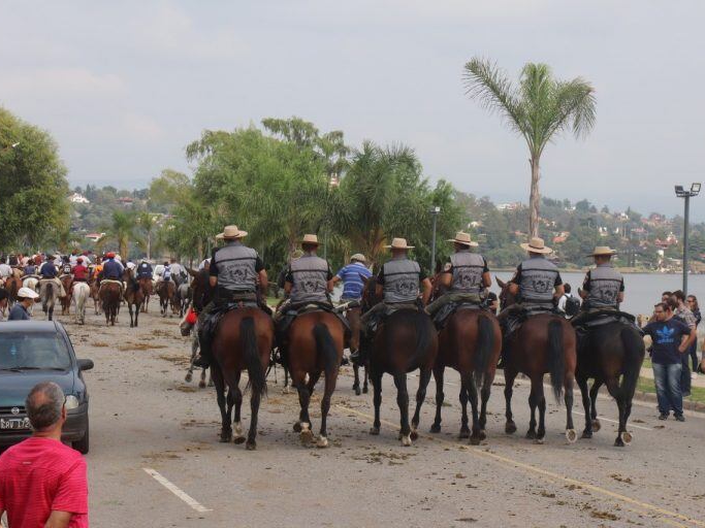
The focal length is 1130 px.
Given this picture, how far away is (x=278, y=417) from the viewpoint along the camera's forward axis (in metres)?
16.9

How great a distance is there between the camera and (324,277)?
1469 centimetres

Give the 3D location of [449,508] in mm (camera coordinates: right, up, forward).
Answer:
(893, -2256, 10396)

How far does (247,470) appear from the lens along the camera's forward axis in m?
12.3

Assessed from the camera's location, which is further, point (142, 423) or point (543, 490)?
point (142, 423)

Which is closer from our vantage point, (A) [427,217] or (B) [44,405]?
(B) [44,405]

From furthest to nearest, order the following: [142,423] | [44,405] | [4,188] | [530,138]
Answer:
[4,188] > [530,138] > [142,423] > [44,405]

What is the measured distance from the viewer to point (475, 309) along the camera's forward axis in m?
15.2

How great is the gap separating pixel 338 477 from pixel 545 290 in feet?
15.6

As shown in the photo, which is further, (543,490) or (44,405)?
(543,490)

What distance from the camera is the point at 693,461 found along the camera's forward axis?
1381 centimetres

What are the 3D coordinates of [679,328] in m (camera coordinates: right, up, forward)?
(5.39, -1.06, 18.58)

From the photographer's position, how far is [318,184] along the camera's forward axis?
55.4 meters

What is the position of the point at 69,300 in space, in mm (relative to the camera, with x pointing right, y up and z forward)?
(-10604, -1374, 42540)

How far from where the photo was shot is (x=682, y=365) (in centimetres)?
2018

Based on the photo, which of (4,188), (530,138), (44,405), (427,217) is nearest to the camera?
(44,405)

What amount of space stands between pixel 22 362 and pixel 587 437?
24.8ft

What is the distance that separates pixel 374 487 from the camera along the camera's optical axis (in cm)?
1144

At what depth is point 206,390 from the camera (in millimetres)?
20080

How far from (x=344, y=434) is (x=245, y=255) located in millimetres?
2780

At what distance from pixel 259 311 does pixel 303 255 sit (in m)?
1.41

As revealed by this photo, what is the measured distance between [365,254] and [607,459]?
39.8 m

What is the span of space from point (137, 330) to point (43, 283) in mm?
4221
